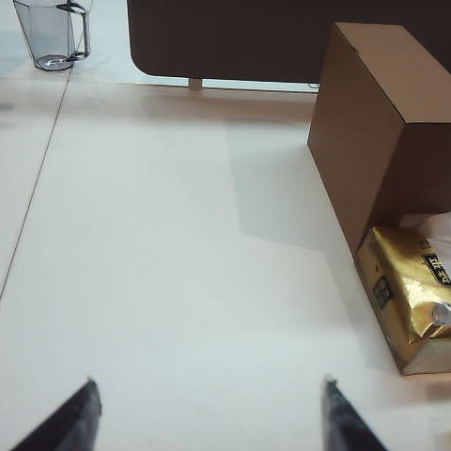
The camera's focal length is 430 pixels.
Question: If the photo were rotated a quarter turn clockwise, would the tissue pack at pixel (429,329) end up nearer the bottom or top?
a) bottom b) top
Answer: a)

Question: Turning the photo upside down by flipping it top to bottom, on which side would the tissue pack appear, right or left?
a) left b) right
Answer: b)

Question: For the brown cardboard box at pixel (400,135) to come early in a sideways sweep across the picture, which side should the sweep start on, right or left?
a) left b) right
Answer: b)

